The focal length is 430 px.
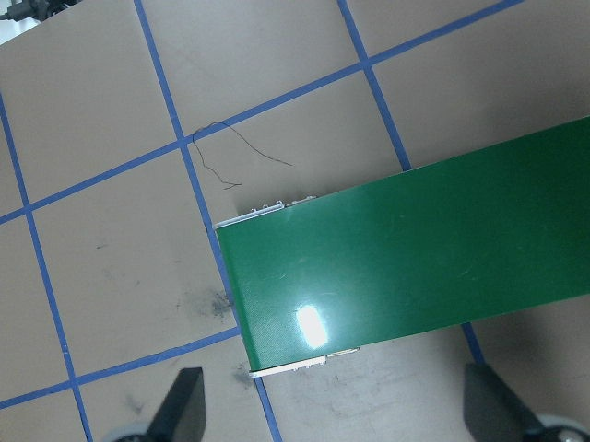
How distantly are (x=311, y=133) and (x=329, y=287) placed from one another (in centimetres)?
18.7

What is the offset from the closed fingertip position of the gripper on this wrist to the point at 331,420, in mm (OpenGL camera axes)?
(24, -166, -317)

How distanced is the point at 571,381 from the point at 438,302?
0.174 m

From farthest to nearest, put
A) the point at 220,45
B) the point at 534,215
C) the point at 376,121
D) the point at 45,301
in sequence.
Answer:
the point at 45,301 > the point at 220,45 > the point at 376,121 > the point at 534,215

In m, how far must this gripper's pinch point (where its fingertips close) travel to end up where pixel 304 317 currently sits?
0.263

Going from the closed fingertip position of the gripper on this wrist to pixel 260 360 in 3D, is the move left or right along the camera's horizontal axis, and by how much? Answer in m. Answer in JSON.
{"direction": "left", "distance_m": 0.050}

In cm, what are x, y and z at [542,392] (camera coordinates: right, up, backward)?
(25.0, -17.7, -43.6)

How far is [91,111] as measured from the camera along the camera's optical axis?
22.07 inches

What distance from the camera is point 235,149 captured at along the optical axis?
517 mm

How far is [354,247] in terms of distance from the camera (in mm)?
416

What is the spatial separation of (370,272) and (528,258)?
0.466 ft

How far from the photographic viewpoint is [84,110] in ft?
1.847

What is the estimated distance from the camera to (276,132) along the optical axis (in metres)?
0.507

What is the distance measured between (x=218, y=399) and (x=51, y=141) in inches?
15.85

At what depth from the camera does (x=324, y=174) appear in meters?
0.493

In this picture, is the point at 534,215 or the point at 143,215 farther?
the point at 143,215

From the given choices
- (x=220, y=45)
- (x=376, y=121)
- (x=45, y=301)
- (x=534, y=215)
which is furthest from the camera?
(x=45, y=301)

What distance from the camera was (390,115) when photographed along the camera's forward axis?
1.575ft

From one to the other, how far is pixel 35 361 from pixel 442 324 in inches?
20.34

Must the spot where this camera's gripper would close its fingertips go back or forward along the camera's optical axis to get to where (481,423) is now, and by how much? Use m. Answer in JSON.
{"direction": "back", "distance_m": 0.029}

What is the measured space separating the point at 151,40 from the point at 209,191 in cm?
21.2

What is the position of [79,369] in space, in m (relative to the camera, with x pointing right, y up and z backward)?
(-0.282, -0.192, -0.547)

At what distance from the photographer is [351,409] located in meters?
0.474

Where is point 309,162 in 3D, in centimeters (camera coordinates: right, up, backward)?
(1.2, 6.7, -49.7)

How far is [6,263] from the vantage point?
1.895 ft

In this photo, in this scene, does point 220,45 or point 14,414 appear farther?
point 14,414

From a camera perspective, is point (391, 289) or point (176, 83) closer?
point (391, 289)
